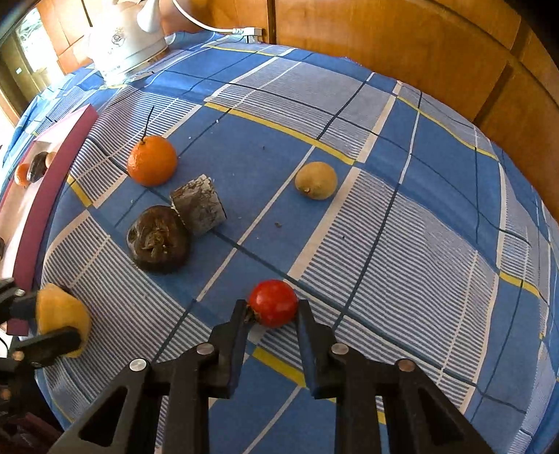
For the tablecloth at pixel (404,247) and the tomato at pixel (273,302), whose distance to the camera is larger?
The tablecloth, I'd say.
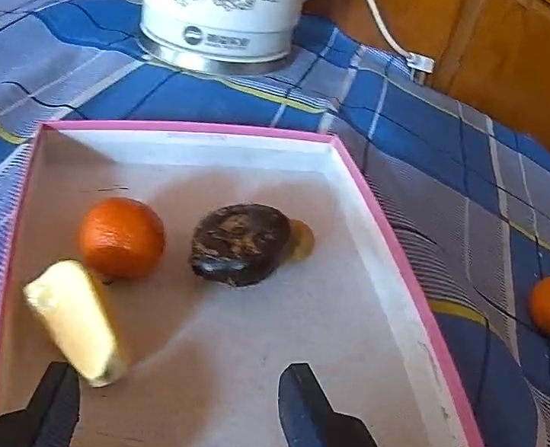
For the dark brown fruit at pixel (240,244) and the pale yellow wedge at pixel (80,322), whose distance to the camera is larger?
The dark brown fruit, I'd say.
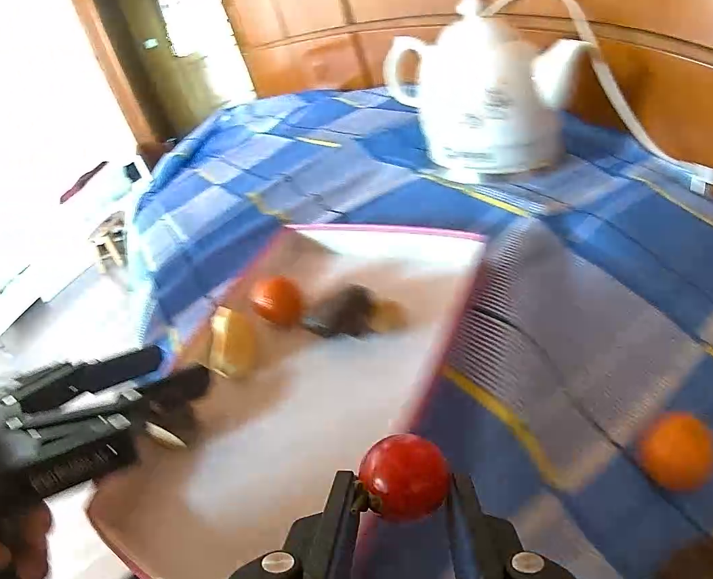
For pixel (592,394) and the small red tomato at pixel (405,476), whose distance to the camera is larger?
Pixel (592,394), I'd say.
